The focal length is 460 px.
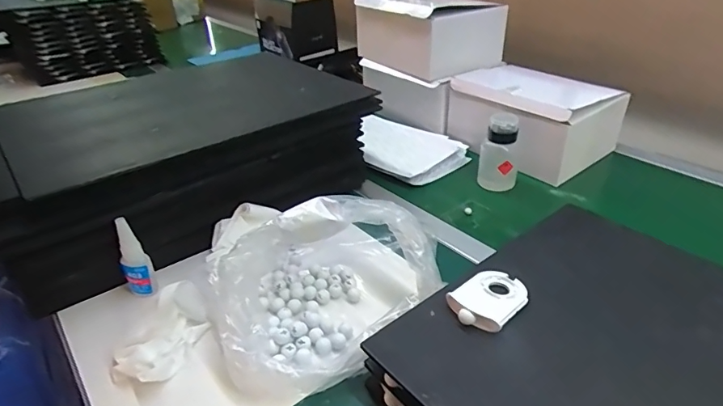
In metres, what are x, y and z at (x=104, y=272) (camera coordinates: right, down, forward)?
(-0.302, 0.081, 0.541)

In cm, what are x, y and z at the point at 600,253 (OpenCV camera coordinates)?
(27.3, 5.8, 52.5)

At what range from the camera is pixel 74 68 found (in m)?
1.296

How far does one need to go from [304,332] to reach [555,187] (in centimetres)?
49.6

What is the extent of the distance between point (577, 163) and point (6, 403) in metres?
0.859

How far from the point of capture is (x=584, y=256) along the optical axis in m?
0.523

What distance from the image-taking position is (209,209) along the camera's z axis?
1.977 feet

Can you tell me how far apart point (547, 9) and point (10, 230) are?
1728mm

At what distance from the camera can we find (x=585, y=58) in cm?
165.4

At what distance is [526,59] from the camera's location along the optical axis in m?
1.790

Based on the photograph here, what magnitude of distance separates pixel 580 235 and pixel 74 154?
60.2 centimetres

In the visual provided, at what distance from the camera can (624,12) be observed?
1531 millimetres

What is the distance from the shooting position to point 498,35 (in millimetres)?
893

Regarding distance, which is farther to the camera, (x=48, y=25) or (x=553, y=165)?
(x=48, y=25)

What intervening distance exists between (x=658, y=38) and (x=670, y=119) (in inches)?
10.31

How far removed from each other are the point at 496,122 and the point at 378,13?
368 mm

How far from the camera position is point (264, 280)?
22.39 inches

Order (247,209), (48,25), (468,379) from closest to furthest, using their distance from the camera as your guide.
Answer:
(468,379), (247,209), (48,25)

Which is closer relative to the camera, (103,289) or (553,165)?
(103,289)

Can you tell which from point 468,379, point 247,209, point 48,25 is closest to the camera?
point 468,379

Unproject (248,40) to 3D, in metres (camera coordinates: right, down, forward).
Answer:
(-0.441, -0.637, 1.798)

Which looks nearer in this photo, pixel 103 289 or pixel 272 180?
pixel 103 289

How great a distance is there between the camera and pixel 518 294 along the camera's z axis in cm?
46.7
